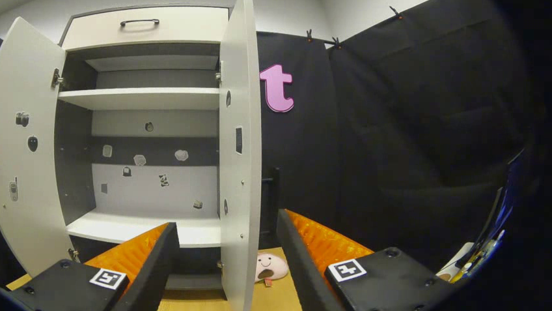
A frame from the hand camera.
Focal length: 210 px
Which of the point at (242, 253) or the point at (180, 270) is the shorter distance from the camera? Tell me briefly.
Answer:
Closer: the point at (242, 253)
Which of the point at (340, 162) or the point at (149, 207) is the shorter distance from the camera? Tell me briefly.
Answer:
Closer: the point at (149, 207)
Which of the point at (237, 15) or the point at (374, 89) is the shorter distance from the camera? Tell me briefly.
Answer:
Closer: the point at (237, 15)
